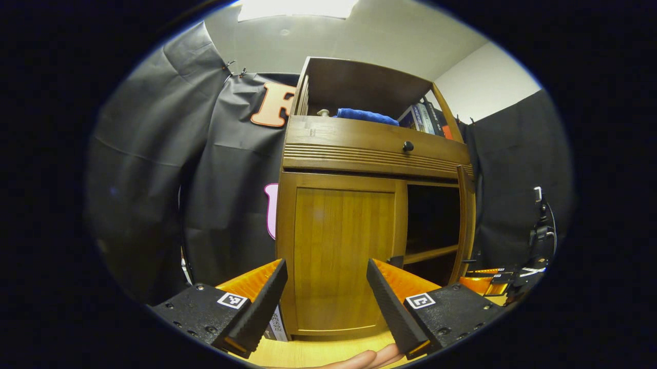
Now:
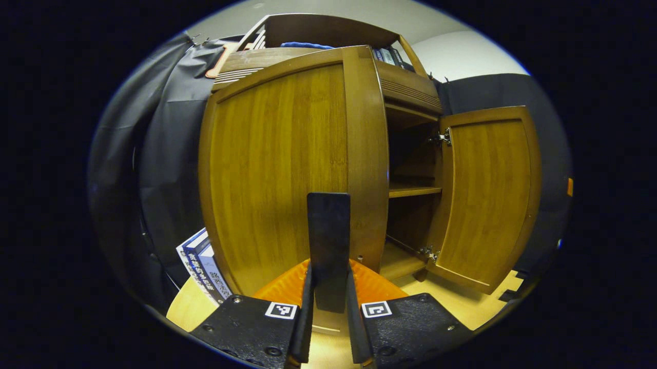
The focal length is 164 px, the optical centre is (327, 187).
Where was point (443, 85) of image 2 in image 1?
[469, 128]
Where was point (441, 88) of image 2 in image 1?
[467, 132]
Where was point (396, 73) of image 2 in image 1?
[439, 146]
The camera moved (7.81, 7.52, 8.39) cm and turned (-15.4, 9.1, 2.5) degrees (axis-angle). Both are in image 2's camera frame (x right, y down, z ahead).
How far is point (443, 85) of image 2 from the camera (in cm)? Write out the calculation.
In image 1: (469, 128)
Lens distortion: too large to triangulate
Estimated depth ≈ 77.5 cm
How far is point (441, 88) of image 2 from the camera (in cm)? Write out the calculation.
In image 1: (467, 132)
Lens distortion: too large to triangulate
Estimated depth ≈ 78.0 cm
